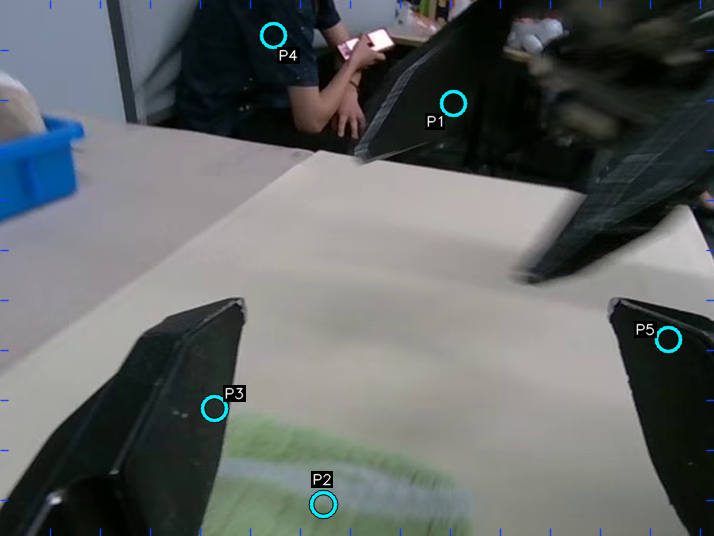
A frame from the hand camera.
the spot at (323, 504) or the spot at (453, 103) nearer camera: the spot at (453, 103)
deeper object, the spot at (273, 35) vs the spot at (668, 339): the spot at (273, 35)
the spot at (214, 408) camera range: 8.5 centimetres
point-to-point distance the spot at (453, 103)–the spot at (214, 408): 12.0 centimetres
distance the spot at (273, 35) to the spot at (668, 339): 107.2 centimetres
